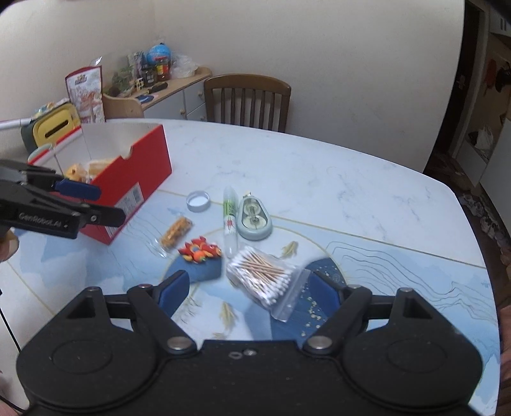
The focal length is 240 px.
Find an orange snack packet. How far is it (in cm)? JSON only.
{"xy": [176, 235], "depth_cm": 33.2}
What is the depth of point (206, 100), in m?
1.129
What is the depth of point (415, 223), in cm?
36.8
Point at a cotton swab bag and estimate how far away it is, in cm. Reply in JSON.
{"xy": [265, 278], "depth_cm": 27.8}
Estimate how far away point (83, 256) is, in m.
0.309
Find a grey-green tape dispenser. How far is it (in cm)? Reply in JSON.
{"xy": [255, 221], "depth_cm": 35.0}
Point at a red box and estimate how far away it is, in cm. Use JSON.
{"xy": [141, 173], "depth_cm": 36.9}
